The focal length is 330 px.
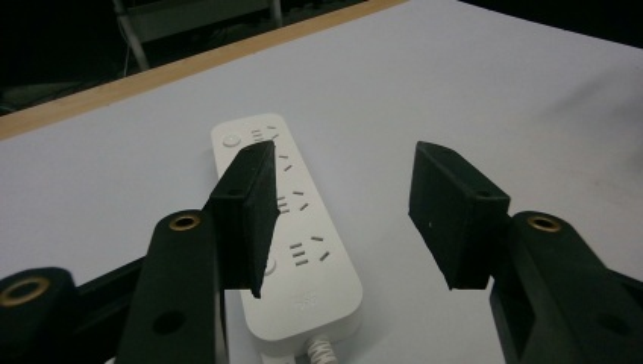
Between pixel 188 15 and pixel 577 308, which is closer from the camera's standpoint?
pixel 577 308

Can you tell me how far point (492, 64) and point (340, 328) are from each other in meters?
0.409

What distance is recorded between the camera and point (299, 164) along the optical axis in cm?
26.3

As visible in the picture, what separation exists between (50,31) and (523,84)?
1.796m

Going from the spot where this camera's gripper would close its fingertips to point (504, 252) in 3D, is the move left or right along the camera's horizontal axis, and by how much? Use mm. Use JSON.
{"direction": "right", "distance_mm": 38}

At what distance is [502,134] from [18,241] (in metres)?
0.436

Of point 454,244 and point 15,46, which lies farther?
point 15,46

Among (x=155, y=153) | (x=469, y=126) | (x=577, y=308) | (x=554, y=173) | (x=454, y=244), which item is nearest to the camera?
(x=577, y=308)

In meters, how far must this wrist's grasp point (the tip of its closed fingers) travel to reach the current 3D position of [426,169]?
0.028

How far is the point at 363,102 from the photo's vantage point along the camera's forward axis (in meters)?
0.380

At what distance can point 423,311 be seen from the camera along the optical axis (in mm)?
208

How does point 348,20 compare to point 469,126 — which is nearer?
point 469,126

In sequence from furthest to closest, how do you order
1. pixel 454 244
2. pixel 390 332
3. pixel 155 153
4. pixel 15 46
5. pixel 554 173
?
1. pixel 15 46
2. pixel 155 153
3. pixel 554 173
4. pixel 390 332
5. pixel 454 244

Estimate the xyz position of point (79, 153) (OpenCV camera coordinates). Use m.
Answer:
(-0.242, -0.028, 0.326)

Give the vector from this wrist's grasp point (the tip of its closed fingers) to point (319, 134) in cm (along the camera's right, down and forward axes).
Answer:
(-0.7, -4.5, 23.2)

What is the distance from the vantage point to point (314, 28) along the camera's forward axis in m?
0.572

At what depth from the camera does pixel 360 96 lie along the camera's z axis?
0.389m

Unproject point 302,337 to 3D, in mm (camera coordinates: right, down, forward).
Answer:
(-10, 83, 176)

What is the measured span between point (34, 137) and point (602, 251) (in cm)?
53.4

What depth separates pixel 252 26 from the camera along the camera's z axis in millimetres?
1792

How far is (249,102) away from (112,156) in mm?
153

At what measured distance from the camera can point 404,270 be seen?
22.9 centimetres

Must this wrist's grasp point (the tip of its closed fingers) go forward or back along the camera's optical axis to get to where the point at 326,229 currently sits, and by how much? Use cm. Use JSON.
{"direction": "forward", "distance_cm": 11.1}

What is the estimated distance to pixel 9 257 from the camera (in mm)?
245

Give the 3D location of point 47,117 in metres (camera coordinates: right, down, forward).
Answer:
(-0.326, -0.077, 0.388)

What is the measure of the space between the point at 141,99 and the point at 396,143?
307 mm

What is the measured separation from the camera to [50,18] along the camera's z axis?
1.368 metres
